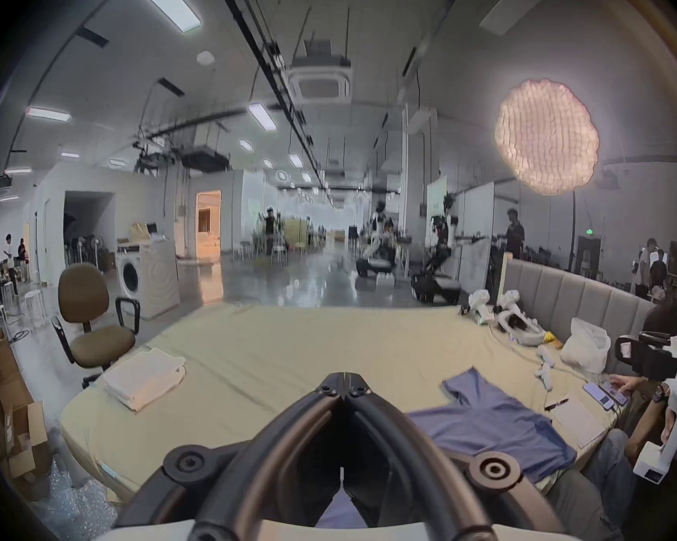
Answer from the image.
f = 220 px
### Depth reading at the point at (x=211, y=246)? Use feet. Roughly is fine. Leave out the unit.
22

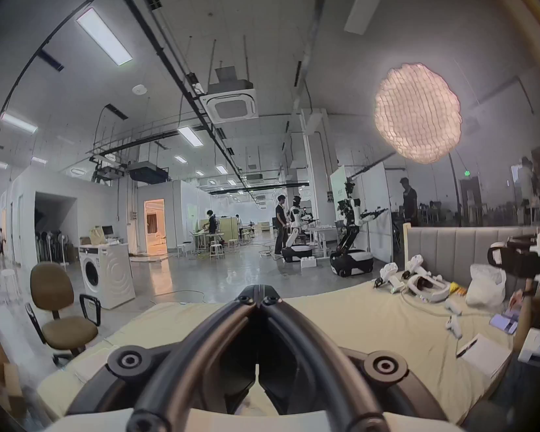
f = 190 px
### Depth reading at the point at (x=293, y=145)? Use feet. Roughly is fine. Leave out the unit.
24

